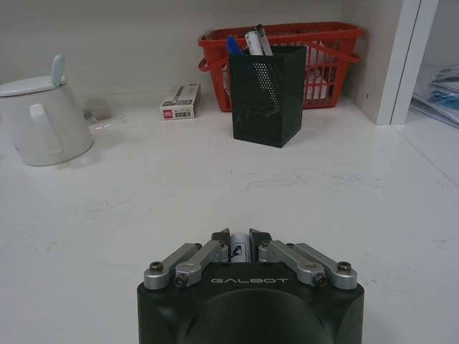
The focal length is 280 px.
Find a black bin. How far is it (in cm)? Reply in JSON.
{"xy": [267, 82], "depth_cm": 32.0}
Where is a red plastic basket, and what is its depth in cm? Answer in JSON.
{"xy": [328, 41], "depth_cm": 39.2}
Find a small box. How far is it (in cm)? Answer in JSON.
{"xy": [179, 105], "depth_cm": 46.0}
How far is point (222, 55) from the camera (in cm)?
41.4
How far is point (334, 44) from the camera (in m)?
0.397
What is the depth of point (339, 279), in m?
0.121
